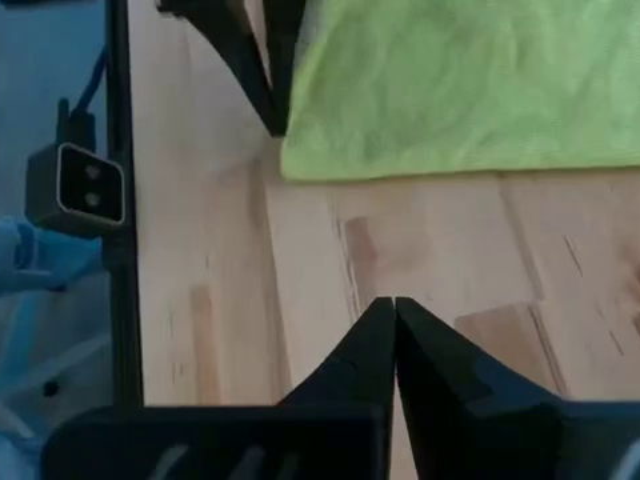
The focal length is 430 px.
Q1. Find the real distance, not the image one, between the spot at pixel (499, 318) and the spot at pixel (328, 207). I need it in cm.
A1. A straight line from the spot at pixel (499, 318) to the spot at pixel (328, 207) would be 10.6 centimetres long.

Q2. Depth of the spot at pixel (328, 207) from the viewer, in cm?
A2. Along the camera's viewing axis, the spot at pixel (328, 207) is 24.1 centimetres out.

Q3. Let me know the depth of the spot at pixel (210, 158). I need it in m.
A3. The range from the camera to the spot at pixel (210, 158) is 0.280 metres.

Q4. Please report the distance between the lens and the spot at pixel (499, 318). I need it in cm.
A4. The depth of the spot at pixel (499, 318) is 19.5 centimetres.

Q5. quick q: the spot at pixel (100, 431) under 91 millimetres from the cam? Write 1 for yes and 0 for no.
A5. 1

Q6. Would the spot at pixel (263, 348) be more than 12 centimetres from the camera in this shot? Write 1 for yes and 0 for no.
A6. 1

